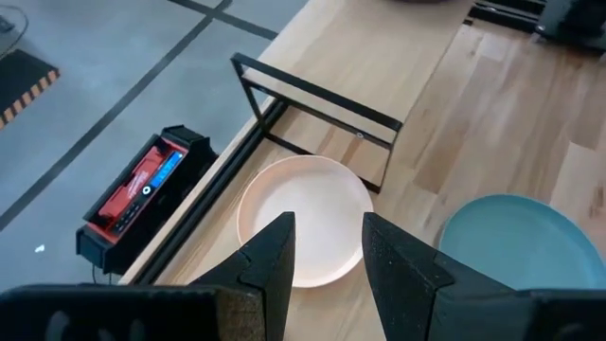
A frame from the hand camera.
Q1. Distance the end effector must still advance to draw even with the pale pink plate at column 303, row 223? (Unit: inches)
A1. Approx. 11.3 inches

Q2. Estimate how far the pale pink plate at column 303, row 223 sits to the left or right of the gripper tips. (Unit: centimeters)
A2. Left 1.3 centimeters

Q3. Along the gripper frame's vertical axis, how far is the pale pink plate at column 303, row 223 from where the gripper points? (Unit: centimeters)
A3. Down 15.9 centimeters

